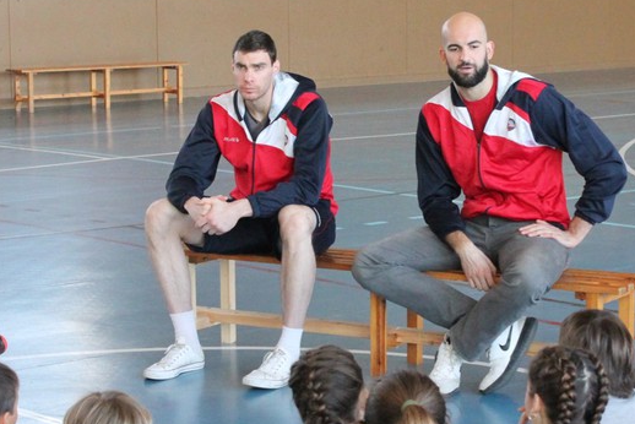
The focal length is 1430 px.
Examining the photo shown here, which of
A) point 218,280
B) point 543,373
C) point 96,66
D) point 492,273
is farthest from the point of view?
point 96,66

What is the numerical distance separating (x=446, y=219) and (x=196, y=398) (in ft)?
4.17

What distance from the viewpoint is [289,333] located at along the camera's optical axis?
5983 mm

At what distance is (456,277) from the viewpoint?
5.97 m

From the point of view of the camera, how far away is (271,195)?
20.1ft

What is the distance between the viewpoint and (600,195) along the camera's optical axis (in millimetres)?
5833

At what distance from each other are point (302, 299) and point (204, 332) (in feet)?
3.61

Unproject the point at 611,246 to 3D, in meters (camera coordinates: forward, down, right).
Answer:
(8.58, 0.21, 1.77)

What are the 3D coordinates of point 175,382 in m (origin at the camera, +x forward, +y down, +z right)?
(5.98, 0.71, -0.59)

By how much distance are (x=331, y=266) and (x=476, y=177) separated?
783mm

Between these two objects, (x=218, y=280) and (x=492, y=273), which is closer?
(x=492, y=273)

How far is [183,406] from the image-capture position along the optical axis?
5.63 meters

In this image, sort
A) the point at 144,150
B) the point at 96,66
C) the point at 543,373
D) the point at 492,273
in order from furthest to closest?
the point at 96,66
the point at 144,150
the point at 492,273
the point at 543,373

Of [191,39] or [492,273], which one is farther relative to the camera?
[191,39]

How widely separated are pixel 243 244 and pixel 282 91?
0.70 meters

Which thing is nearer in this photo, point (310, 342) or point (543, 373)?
point (543, 373)

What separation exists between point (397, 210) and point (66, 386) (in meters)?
4.56

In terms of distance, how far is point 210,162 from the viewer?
21.1ft

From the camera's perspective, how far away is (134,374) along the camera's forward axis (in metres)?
6.10

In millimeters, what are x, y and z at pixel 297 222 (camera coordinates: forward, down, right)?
(6049, 44, -85)

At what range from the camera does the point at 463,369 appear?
6176 millimetres

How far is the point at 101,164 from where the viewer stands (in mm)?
12840

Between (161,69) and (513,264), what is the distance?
15128mm
